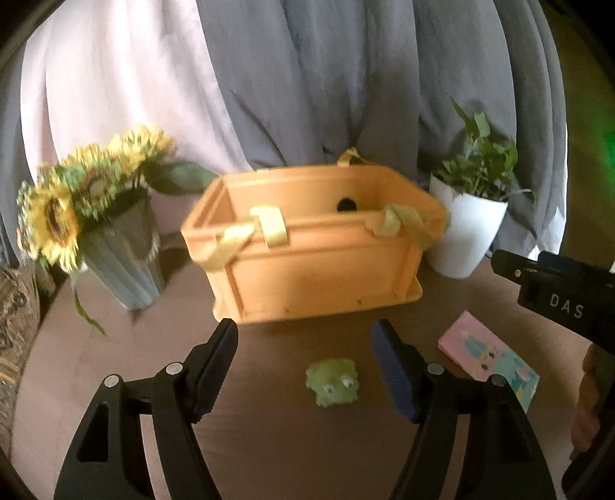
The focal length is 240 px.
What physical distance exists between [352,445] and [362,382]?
0.073 metres

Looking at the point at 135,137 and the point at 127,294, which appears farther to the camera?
the point at 127,294

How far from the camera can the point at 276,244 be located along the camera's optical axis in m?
0.215

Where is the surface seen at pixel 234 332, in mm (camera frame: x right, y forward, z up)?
(-33, 103, -33)

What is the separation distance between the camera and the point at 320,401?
204 mm

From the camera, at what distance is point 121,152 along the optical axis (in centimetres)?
21.1

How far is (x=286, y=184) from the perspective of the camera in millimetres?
356

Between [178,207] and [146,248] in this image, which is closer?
[146,248]

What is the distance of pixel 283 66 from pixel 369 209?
0.276 metres

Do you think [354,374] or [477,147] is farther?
[477,147]

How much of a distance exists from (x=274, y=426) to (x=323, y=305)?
15.8 centimetres

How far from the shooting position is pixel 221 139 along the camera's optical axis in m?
0.345

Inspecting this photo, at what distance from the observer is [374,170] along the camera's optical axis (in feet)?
1.173

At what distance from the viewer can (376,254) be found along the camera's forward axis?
0.255 metres

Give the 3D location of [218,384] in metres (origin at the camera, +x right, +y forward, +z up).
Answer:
(-0.034, 0.078, -0.048)

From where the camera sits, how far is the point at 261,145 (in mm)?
397

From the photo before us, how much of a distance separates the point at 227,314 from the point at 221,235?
0.122 metres

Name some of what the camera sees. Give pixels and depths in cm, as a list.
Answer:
- small green frog toy [333, 381]: 18.8 cm
- orange crate [315, 265]: 25.5 cm
